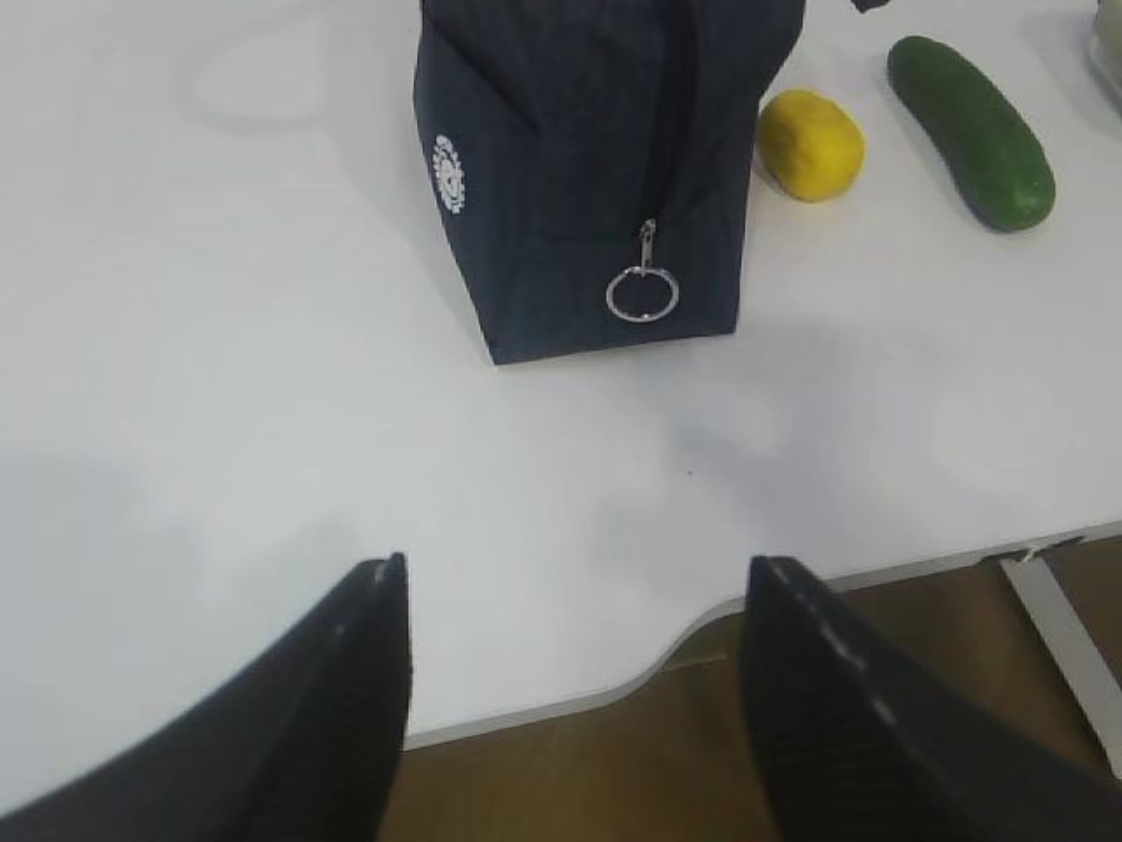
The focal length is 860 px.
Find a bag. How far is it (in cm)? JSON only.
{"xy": [586, 127], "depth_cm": 28.7}
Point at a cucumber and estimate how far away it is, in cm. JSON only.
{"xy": [987, 144], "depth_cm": 44.5}
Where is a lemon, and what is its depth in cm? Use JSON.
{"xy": [809, 141], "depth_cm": 43.2}
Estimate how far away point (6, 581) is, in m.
0.31
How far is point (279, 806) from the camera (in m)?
0.08
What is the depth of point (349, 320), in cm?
38.8
